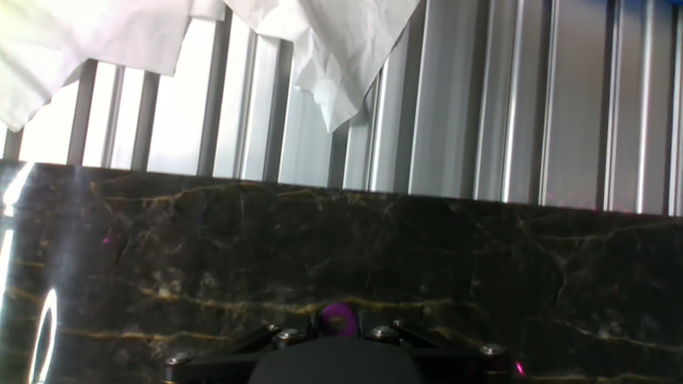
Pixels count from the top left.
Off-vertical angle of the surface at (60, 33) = 88°
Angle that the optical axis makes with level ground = 85°
